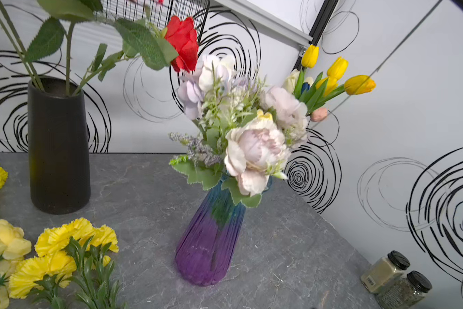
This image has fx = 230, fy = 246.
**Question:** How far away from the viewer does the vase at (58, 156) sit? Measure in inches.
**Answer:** Around 14.6 in

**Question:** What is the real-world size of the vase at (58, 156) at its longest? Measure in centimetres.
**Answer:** Around 21.9 cm

